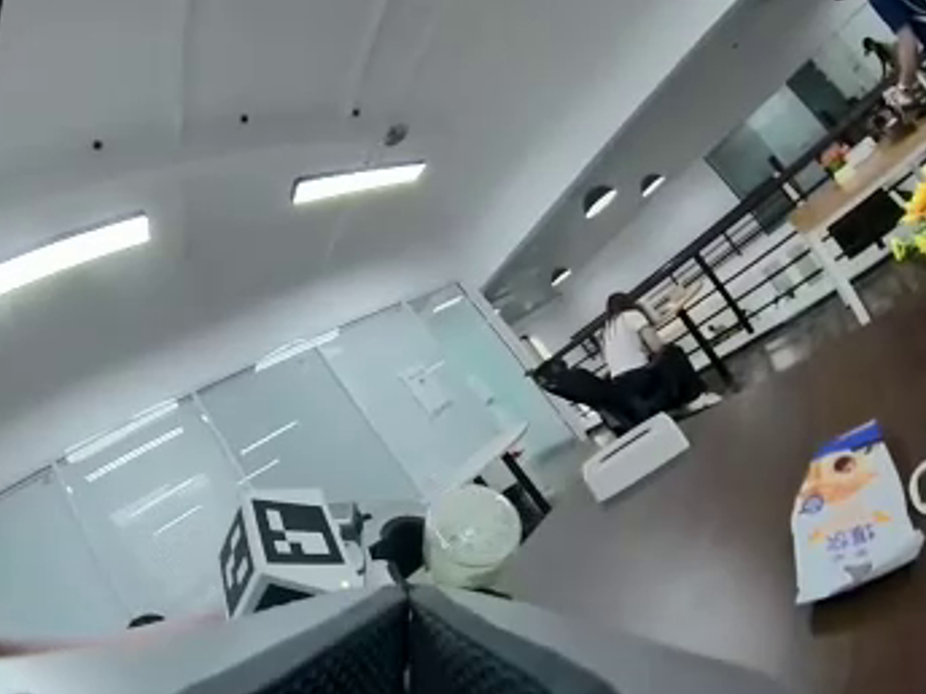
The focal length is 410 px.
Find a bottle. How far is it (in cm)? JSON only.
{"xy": [472, 533], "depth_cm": 26.1}
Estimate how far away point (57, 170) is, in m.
1.993
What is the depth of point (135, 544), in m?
2.321
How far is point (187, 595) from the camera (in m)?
2.316
